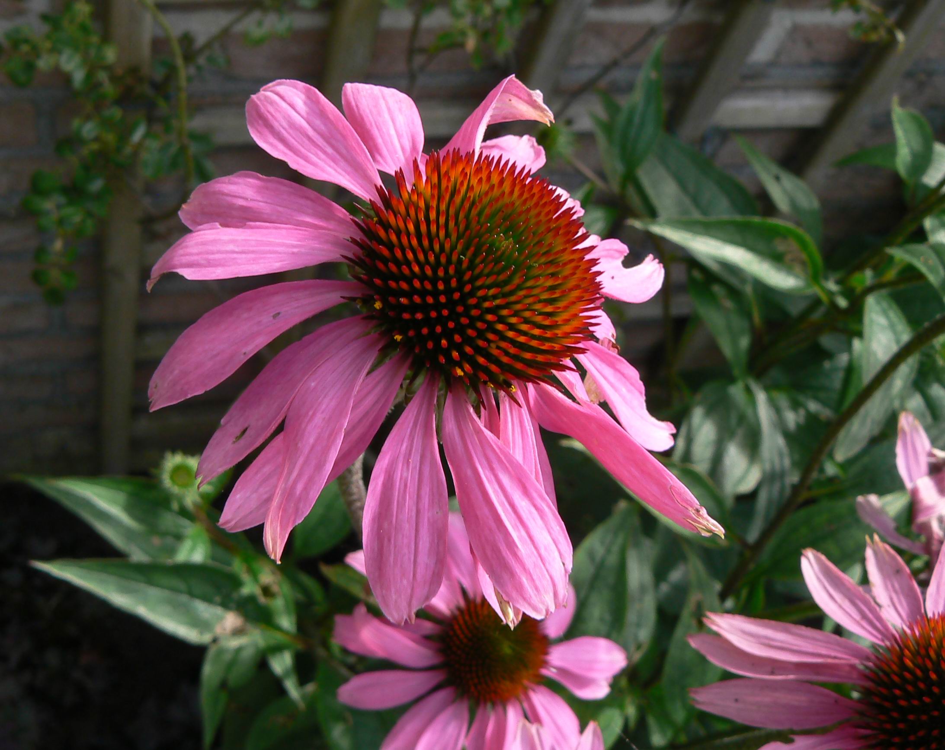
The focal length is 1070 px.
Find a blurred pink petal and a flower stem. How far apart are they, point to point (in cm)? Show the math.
Blurred pink petal: pixel (311, 136), depth ≈ 17.4 cm
Flower stem: pixel (354, 491), depth ≈ 18.1 cm
Gap across the image ≈ 5.9 cm
Depth gap = 18.1 - 17.4 = 0.7 cm
Straight-line distance = sqrt(gap across the image^2 + depth gap^2) = sqrt(5.9^2 + 0.7^2) = 5.9 cm
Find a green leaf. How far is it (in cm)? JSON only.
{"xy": [160, 591], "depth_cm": 25.1}
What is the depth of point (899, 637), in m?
0.21
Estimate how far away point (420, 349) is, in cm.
17.5
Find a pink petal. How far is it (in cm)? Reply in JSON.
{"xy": [407, 511], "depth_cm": 16.0}
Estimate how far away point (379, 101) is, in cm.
18.2
